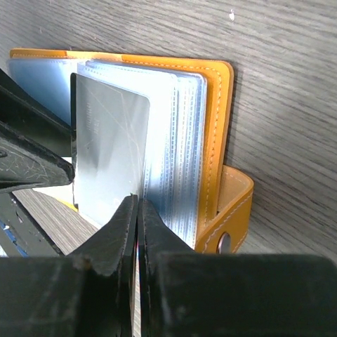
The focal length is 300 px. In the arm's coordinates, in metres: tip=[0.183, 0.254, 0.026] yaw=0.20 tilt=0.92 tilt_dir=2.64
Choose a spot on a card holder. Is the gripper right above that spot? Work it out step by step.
Card holder: at (213, 119)
Where the gripper would land: (158, 194)
Error right in the picture ≈ 0.033 m
Error up in the picture ≈ 0.044 m
Picture right, in the arm's axes = (cos(yaw), sin(yaw)) = (cos(0.20), sin(0.20)) = (0.980, 0.199)
Picture up, in the arm's axes = (-sin(yaw), cos(yaw)) = (-0.199, 0.980)
Move = error right × picture right + error up × picture up = 0.033 × (0.980, 0.199) + 0.044 × (-0.199, 0.980) = (0.024, 0.050) m
Goal = tip + move = (0.183, 0.254) + (0.024, 0.050) = (0.207, 0.304) m
Length of the move = √(0.024² + 0.050²) = 0.055 m
Lined up (within 0.02 m)? 0.055 ≥ 0.02, so no
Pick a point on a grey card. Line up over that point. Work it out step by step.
Grey card: at (110, 147)
Where the gripper would land: (158, 194)
Error right in the picture ≈ -0.020 m
Error up in the picture ≈ 0.024 m
Picture right, in the arm's axes = (cos(yaw), sin(yaw)) = (cos(0.20), sin(0.20)) = (0.980, 0.199)
Picture up, in the arm's axes = (-sin(yaw), cos(yaw)) = (-0.199, 0.980)
Move = error right × picture right + error up × picture up = -0.020 × (0.980, 0.199) + 0.024 × (-0.199, 0.980) = (-0.024, 0.020) m
Goal = tip + move = (0.183, 0.254) + (-0.024, 0.020) = (0.159, 0.274) m
Length of the move = √((-0.024)² + 0.020²) = 0.031 m
Lined up before moving (within 0.02 m)? 0.031 ≥ 0.02, so no
